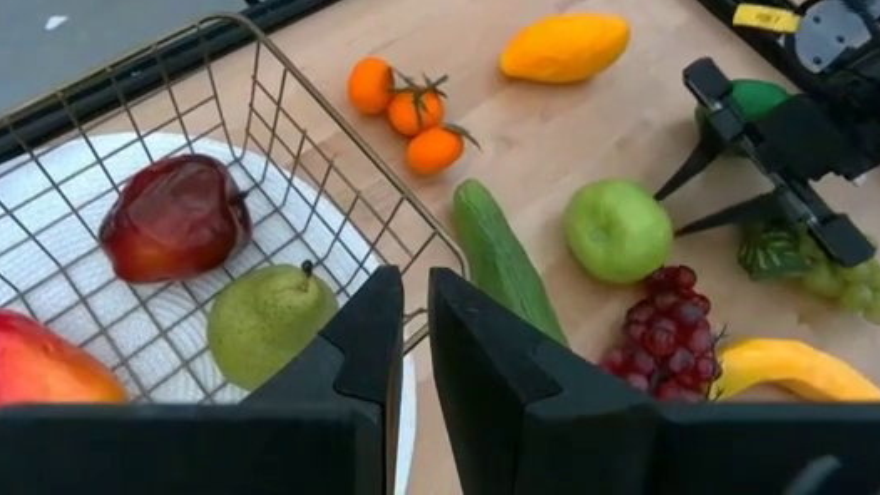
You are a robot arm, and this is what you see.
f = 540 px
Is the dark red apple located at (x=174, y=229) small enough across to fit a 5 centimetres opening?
No

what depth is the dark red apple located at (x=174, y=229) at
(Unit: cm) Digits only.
31.7

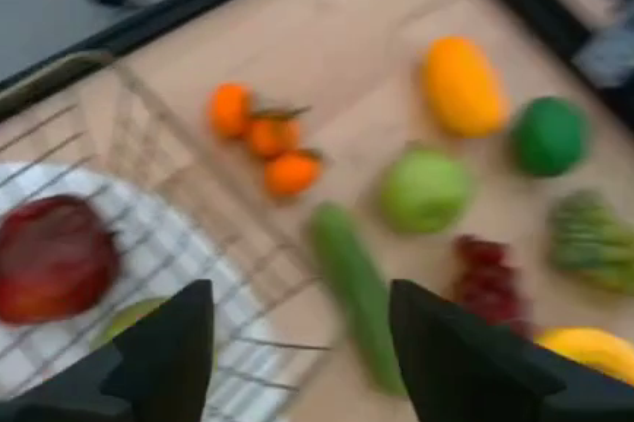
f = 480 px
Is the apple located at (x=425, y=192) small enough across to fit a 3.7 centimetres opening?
No

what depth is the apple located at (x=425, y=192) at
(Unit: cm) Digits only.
38.0

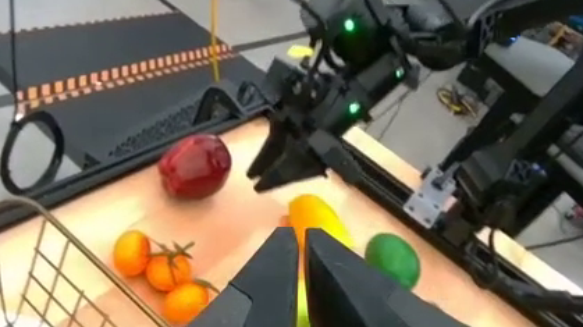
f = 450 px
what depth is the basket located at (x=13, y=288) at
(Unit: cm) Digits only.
40.2

